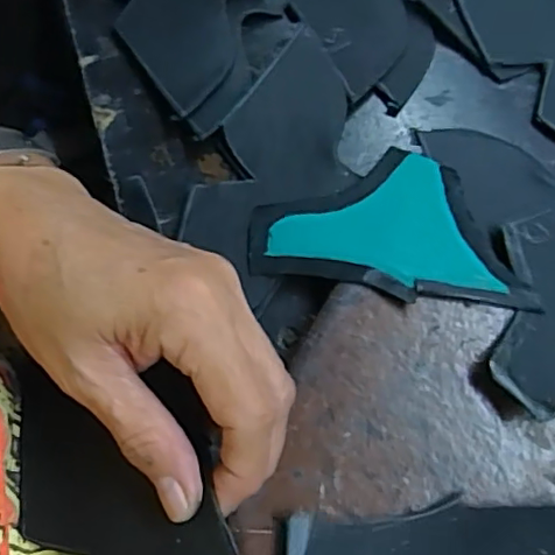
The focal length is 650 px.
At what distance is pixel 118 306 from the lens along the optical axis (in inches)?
8.13

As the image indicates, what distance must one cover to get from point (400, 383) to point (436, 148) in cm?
12.7

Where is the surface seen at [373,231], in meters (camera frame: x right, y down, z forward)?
(0.047, -0.022, 0.331)

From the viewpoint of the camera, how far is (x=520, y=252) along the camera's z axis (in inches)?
13.26

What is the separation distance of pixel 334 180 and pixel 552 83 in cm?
13.5

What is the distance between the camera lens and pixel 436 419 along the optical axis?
311 mm

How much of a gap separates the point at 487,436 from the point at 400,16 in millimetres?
232

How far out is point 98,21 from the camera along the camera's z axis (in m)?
0.374

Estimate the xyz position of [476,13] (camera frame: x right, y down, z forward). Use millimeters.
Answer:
(110, -146, 377)

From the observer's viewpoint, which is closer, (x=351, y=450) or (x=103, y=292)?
(x=103, y=292)

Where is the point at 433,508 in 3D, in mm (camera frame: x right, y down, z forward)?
(71, 107, 299)

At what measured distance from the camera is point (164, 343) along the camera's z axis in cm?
20.6

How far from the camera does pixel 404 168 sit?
34.6cm

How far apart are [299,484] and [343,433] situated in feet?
0.103

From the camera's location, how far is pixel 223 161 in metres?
0.361

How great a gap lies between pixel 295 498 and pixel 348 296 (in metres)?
0.099

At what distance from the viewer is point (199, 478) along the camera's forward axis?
0.218 m

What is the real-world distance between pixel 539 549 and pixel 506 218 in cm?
15.8

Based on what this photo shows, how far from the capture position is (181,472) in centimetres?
21.6
